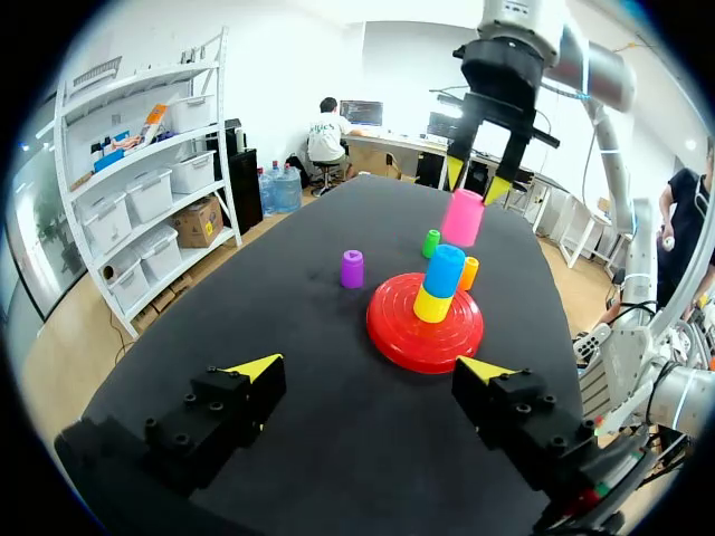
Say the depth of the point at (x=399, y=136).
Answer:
2488 mm
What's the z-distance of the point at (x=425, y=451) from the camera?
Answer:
189 mm
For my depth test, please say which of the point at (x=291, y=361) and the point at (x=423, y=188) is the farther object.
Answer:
the point at (x=423, y=188)
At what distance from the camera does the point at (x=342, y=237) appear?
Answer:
504 mm
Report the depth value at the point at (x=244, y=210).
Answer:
1794 mm
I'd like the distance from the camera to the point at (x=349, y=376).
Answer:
258 mm
